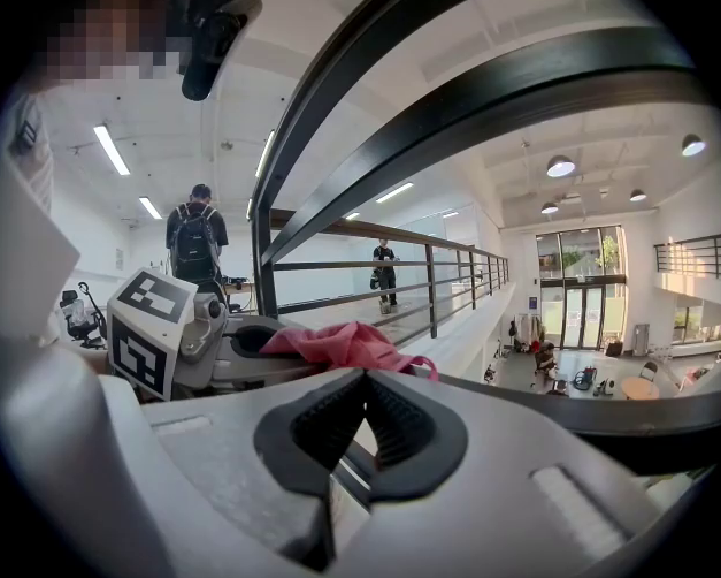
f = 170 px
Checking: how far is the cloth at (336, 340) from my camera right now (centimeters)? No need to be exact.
15 centimeters.

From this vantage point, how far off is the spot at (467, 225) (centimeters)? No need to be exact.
397 centimeters.

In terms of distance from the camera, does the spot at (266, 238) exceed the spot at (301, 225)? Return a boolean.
True

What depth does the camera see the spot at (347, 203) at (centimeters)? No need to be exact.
15 centimeters.

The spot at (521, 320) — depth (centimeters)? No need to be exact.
466 centimeters.

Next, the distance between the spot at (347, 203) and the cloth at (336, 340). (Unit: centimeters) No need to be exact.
13 centimeters.

